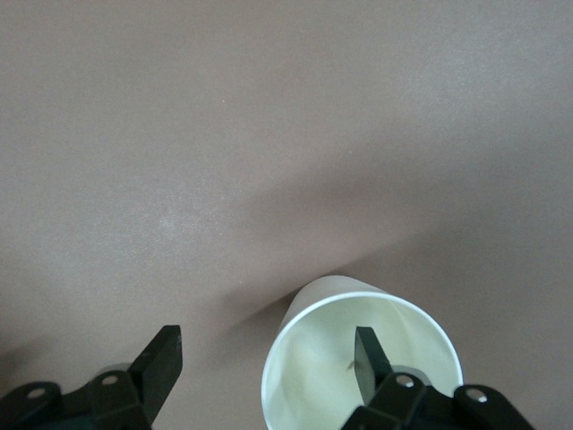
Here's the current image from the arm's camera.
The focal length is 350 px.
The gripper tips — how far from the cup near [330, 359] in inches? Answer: 2.4 inches
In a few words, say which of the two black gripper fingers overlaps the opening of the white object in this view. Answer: The right finger
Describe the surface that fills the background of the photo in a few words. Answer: Plain, smooth greyish-beige surface
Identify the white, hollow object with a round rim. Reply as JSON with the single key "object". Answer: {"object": "cup"}
